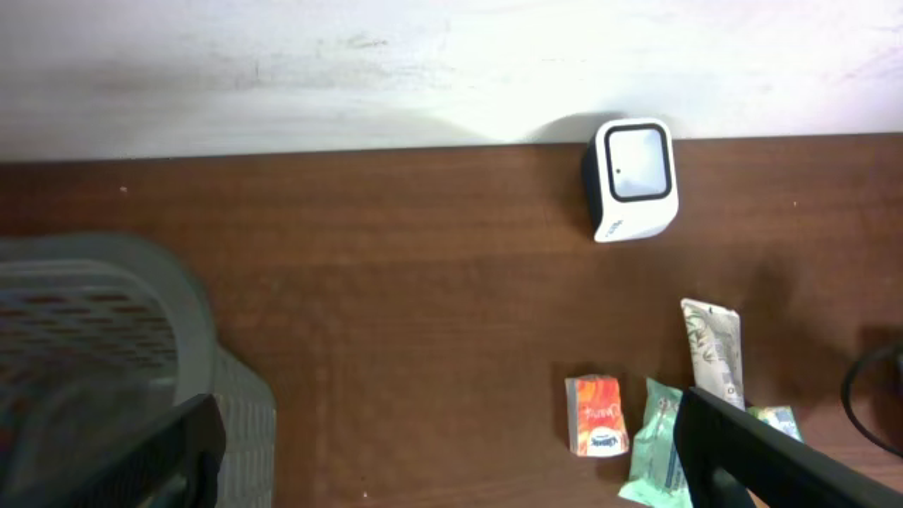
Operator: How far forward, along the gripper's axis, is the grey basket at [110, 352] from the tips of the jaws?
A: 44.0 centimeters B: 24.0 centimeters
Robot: B
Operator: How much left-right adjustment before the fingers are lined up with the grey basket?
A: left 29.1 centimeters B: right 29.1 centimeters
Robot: A
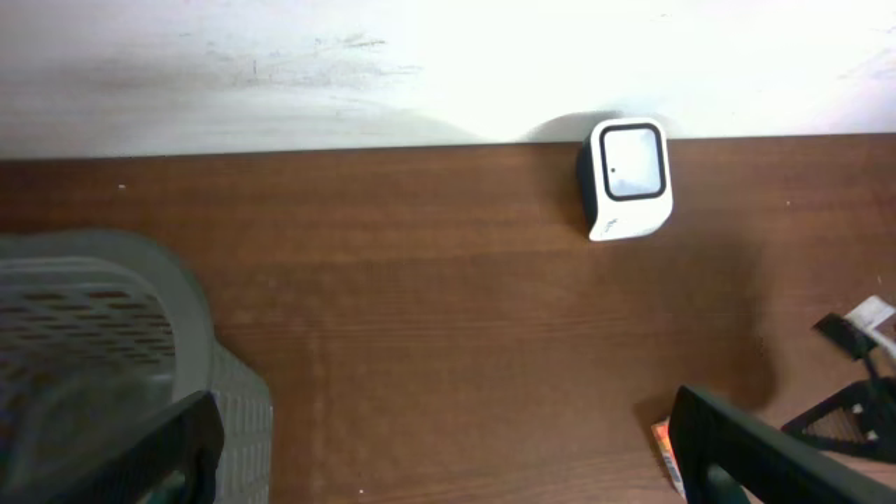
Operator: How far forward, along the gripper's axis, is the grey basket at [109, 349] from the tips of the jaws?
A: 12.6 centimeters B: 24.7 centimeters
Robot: B
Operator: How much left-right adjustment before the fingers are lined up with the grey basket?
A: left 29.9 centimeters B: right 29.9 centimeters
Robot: A
